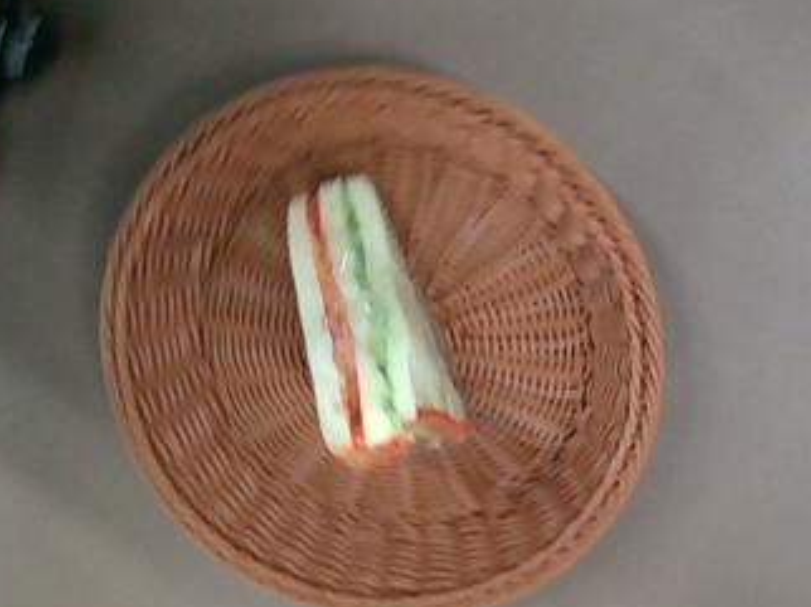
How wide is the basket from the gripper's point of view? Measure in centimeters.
29.1 cm.
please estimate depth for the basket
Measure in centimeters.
52.3 cm.
